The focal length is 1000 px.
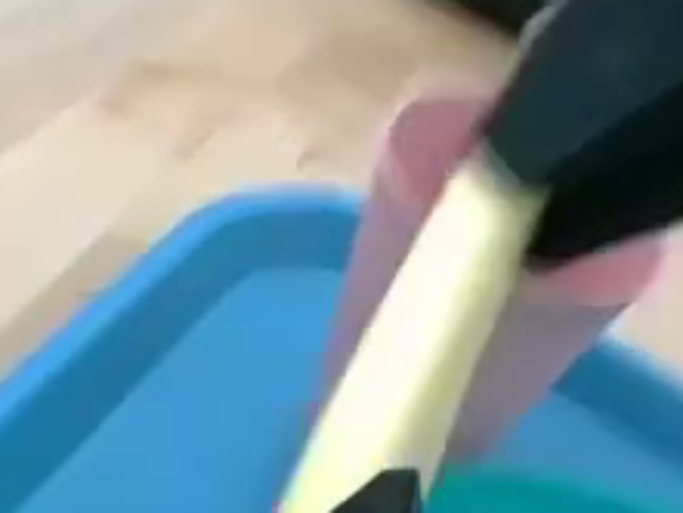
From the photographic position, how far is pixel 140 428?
0.300 metres

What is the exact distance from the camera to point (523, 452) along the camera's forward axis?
0.335m

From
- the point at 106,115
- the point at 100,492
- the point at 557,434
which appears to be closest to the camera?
the point at 100,492

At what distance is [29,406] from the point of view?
0.270 meters

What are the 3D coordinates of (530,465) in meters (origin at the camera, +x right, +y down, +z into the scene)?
(0.064, 0.071, 0.331)

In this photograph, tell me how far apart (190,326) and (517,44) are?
316 mm

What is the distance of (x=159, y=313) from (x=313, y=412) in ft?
0.187

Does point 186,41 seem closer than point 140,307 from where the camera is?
No

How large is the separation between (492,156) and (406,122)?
14.4cm

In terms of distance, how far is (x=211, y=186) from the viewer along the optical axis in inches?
15.47

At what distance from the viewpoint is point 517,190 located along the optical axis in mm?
128

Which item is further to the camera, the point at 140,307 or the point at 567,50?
the point at 140,307

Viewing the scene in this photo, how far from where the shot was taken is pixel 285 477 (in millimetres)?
302

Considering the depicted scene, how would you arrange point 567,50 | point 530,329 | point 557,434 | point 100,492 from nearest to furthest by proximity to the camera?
point 567,50, point 530,329, point 100,492, point 557,434

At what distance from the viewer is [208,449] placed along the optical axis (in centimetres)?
30.2

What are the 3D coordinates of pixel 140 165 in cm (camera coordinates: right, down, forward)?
(-7.3, -3.3, 38.9)

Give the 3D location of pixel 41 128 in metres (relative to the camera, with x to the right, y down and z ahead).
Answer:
(-0.107, -0.046, 0.386)

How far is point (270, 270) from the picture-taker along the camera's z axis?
0.363m

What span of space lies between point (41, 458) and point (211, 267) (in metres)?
0.090

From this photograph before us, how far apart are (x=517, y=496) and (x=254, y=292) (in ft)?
0.404

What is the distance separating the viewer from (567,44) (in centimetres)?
13.1

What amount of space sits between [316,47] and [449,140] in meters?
0.217

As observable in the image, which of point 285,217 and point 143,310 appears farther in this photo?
point 285,217
